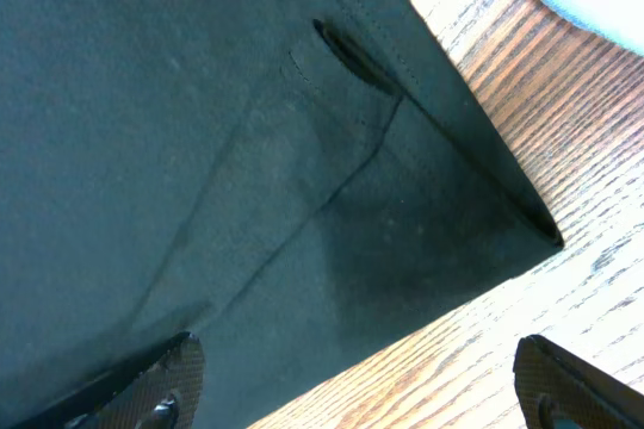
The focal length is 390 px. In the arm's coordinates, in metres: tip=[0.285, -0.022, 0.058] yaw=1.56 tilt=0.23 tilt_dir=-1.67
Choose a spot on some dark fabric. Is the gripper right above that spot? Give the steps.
Dark fabric: pixel (243, 197)
Spot straight below the gripper: (396, 235)
Error right in the picture: about -0.067 m
Error up in the picture: about 0.009 m
Picture right, in the arm's axes = (cos(yaw), sin(yaw)) = (cos(1.56), sin(1.56)) = (0.011, 1.000)
Picture up, in the arm's axes = (-sin(yaw), cos(yaw)) = (-1.000, 0.011)
Move = error right * picture right + error up * picture up = -0.067 * (0.011, 1.000) + 0.009 * (-1.000, 0.011) = (-0.010, -0.067) m
New position = tip + move = (0.285, -0.022) + (-0.010, -0.067) = (0.275, -0.089) m
Distance to move = sqrt((-0.010)^2 + (-0.067)^2) = 0.068 m
Lined up (within 0.02 m)? 0.068 >= 0.02, so no
